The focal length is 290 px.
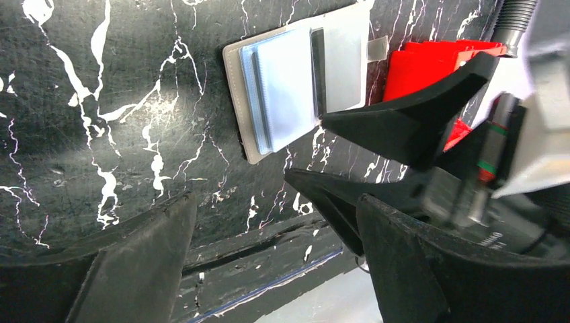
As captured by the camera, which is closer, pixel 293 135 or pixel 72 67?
pixel 72 67

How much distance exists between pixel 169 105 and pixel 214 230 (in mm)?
128

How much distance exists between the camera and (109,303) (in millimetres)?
75

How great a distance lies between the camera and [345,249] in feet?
1.574

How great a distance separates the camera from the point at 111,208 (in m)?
0.204

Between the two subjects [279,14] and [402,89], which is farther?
[402,89]

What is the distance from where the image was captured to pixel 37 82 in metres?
0.151

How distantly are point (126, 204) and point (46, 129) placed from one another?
72mm

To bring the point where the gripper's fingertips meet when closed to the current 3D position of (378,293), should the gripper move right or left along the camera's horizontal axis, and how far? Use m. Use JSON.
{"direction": "right", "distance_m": 0.043}

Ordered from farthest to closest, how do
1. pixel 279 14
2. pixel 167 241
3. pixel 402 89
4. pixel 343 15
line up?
pixel 402 89 > pixel 343 15 > pixel 279 14 > pixel 167 241

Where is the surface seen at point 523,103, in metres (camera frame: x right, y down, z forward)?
(0.120, -0.030, 0.142)

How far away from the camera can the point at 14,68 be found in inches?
5.64

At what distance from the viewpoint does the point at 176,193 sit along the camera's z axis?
9.15 inches

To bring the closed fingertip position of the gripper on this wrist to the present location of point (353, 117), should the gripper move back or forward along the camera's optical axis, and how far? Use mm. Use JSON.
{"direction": "forward", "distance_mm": 69}

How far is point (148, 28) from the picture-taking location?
17.3 cm

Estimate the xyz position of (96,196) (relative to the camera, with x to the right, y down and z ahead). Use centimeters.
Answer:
(-12.3, 2.2, 19.4)

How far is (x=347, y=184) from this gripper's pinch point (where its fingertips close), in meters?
0.049

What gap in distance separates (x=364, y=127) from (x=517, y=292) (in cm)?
17.8

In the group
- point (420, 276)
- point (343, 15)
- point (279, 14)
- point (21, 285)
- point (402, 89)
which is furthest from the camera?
point (402, 89)

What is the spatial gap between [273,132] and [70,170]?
0.149 metres

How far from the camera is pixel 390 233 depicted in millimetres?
104

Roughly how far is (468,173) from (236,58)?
16.3 centimetres

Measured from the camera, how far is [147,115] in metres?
0.194

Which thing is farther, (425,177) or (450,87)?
(450,87)

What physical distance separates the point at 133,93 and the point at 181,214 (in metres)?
0.100

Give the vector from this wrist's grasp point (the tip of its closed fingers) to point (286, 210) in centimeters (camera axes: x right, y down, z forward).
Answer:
(1.0, 3.5, 18.4)

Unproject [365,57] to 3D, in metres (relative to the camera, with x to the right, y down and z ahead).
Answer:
(0.085, -0.105, 0.286)
